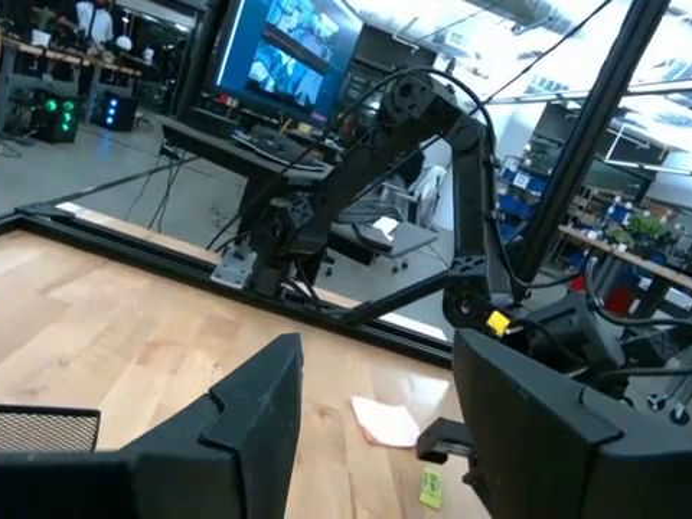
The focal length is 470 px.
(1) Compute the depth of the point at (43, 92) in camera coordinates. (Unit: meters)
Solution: ~4.21m.
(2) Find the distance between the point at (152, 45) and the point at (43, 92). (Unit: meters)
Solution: ~1.40m.
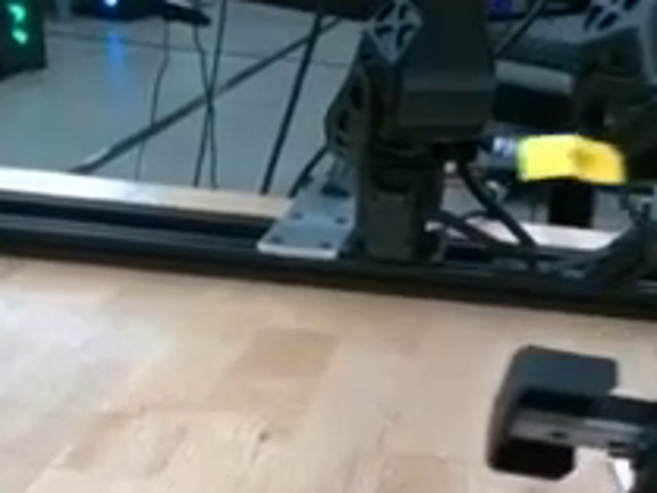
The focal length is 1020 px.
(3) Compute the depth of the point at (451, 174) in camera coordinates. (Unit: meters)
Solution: ~0.68m.
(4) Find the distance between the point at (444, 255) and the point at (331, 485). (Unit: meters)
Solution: ~0.27m.
